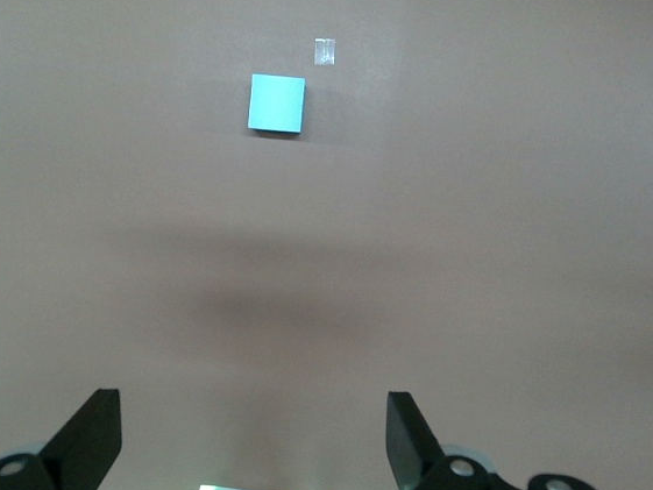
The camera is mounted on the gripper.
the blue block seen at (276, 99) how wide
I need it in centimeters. 6.0
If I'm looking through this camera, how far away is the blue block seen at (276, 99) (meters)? 0.515
